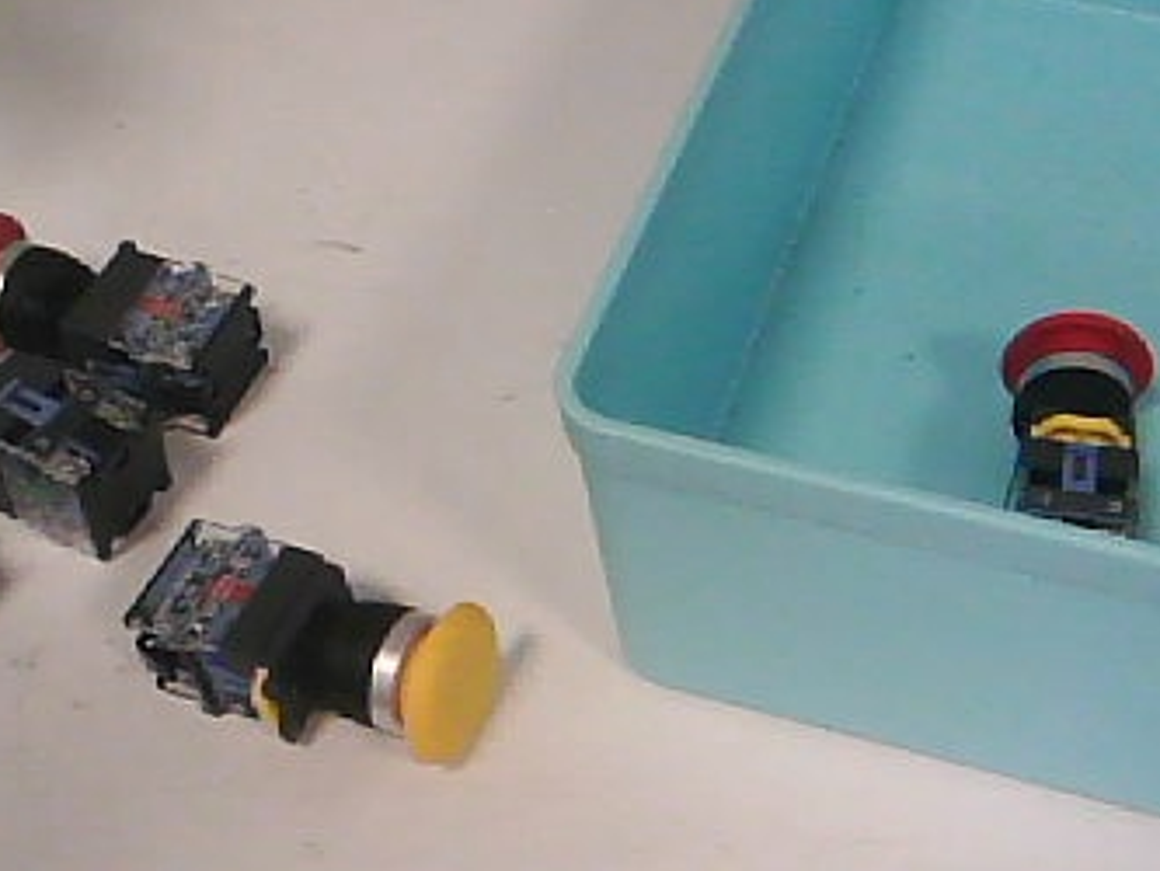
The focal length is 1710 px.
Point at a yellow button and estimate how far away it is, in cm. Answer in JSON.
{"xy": [451, 674], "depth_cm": 39.1}
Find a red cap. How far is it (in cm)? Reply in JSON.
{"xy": [1071, 329], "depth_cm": 43.4}
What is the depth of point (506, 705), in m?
0.42
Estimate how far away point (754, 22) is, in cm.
42.0
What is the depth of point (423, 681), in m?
0.38
